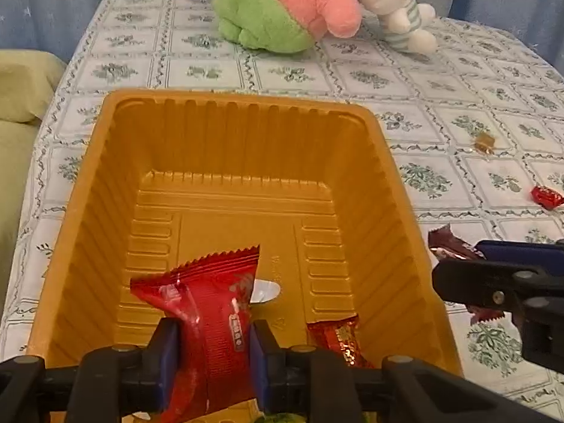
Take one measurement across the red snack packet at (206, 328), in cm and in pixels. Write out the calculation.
Real size: about 5.4 cm
Endpoints: (193, 262), (223, 408)
Size in pixels = sqrt((223 - 193)^2 + (408 - 262)^2) = 149 px
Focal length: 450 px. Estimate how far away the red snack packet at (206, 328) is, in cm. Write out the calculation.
Depth = focal length * real size / size in pixels = 450 * 5.4 / 149 = 16.3 cm
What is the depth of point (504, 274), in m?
0.14
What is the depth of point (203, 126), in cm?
35.1
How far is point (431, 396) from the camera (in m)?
0.08
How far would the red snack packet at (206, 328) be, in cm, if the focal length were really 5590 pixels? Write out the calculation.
Depth = focal length * real size / size in pixels = 5590 * 5.4 / 149 = 202.6 cm
